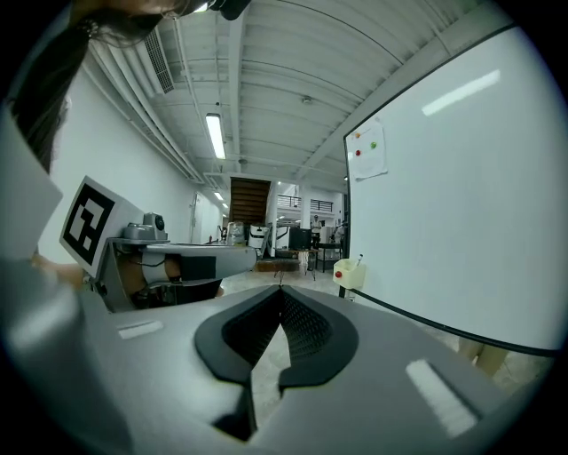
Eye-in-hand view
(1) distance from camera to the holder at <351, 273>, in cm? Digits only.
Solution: 49.3
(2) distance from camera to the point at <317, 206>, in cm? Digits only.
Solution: 392.3
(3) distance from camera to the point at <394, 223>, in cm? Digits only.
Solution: 40.3
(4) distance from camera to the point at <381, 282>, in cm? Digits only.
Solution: 43.0
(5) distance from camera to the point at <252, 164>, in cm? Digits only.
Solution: 309.0
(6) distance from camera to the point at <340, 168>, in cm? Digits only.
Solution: 304.3
